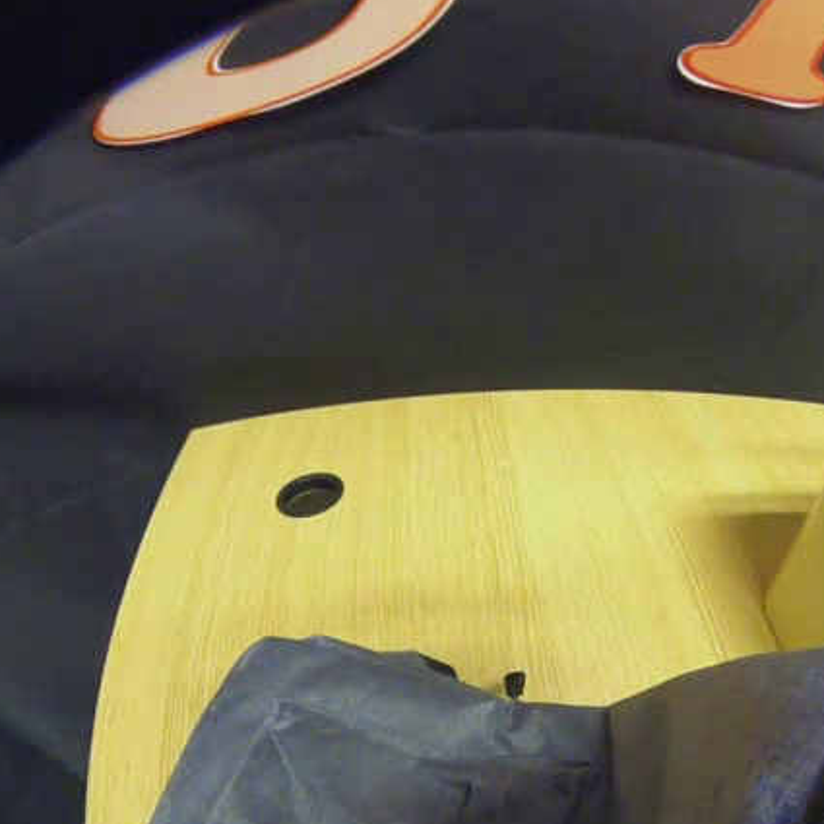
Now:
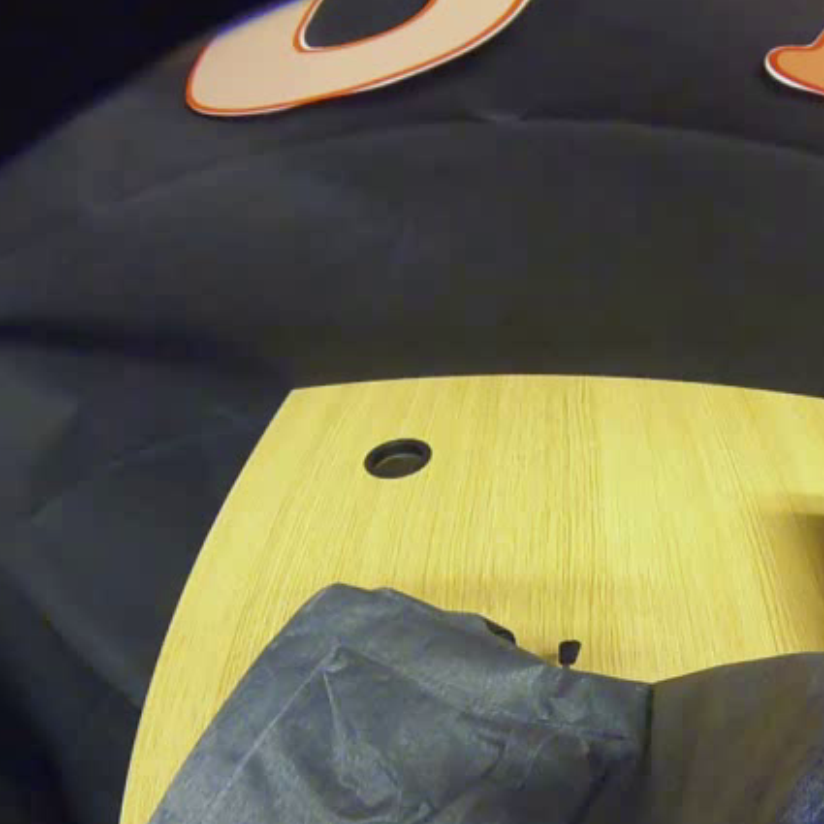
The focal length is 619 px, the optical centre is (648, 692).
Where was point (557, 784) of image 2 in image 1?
[530, 820]
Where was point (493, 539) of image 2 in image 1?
[418, 570]
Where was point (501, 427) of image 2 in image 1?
[411, 453]
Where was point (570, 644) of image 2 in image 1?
[515, 675]
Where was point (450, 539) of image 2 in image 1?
[374, 575]
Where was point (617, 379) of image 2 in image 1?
[520, 392]
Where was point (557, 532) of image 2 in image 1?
[481, 556]
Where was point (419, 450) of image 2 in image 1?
[330, 484]
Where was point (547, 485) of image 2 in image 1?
[464, 509]
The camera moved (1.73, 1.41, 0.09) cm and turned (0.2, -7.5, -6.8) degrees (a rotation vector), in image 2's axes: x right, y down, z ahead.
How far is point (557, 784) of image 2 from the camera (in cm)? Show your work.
In image 1: (530, 820)
Lens distortion: too large to triangulate
Depth by eye ≈ 30.1 cm
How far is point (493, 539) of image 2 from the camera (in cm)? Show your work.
In image 1: (418, 570)
Lens distortion: too large to triangulate
Depth by eye ≈ 43.5 cm
